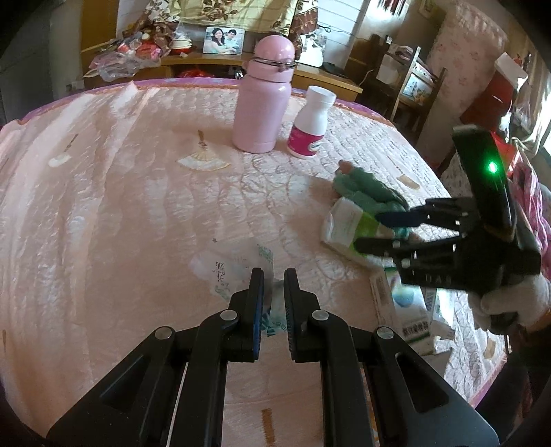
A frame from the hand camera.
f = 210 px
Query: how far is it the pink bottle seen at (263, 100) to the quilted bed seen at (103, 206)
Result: 9.0 inches.
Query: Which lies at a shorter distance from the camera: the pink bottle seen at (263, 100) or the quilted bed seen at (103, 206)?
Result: The quilted bed.
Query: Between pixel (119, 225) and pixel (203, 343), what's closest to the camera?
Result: Pixel (203, 343).
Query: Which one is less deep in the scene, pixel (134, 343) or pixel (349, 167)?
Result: Pixel (134, 343).
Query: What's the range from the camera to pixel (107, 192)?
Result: 7.7 inches.
